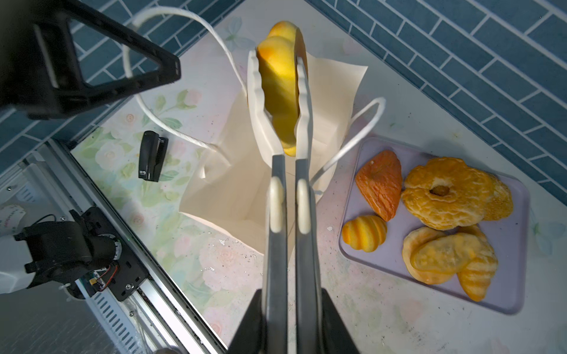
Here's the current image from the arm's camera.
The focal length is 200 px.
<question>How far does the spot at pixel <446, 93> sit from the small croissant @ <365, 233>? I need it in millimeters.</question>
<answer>Roughly 397 mm</answer>
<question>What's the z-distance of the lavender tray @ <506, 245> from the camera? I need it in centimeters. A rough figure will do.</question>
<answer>Roughly 43 cm</answer>
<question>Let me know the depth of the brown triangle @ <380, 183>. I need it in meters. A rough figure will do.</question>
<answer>Roughly 0.42 m</answer>
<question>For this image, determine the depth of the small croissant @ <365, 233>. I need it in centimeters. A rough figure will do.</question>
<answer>Roughly 39 cm</answer>
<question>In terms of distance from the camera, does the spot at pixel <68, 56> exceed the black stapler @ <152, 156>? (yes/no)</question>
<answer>No</answer>
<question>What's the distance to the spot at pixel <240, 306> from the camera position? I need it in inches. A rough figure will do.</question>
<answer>Roughly 16 in</answer>
